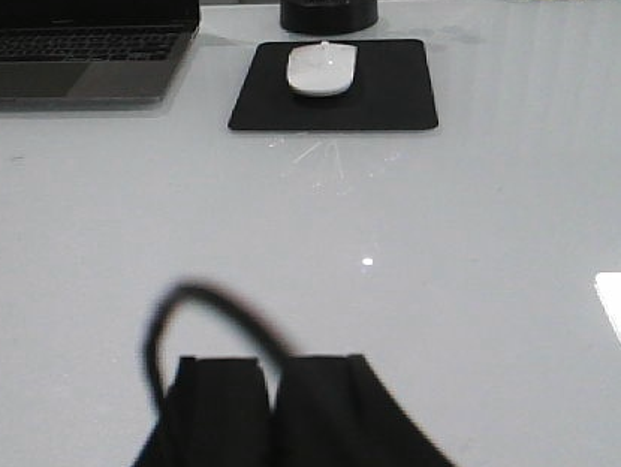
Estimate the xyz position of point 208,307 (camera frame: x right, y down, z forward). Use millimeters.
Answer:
(-54, 40, 392)

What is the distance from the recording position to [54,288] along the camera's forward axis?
409mm

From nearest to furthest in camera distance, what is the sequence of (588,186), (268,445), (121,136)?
(268,445), (588,186), (121,136)

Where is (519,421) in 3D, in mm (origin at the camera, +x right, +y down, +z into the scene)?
(89, 80, 326)

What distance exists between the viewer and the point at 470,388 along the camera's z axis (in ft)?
1.121

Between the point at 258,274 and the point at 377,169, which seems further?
the point at 377,169

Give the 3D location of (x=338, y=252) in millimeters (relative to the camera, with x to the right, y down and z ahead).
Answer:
(17, 11, 433)

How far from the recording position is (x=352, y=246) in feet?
1.436

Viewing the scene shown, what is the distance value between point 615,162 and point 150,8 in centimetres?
49.9

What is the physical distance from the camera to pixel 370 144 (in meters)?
0.550

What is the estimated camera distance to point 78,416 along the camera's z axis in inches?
12.96

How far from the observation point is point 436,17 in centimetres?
79.7

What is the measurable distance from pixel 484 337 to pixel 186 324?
0.150 meters

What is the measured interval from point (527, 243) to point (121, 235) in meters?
0.243

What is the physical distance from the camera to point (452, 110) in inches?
23.51

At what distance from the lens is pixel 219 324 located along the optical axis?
1.251 feet

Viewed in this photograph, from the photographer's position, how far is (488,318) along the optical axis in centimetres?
38.3

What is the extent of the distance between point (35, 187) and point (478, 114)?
340 mm

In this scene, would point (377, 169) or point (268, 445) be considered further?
point (377, 169)

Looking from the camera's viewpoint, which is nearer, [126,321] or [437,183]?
[126,321]

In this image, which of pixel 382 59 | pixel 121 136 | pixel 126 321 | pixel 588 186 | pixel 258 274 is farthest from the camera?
pixel 382 59

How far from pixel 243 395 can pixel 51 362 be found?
0.943 feet

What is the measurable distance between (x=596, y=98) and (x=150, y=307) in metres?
0.409
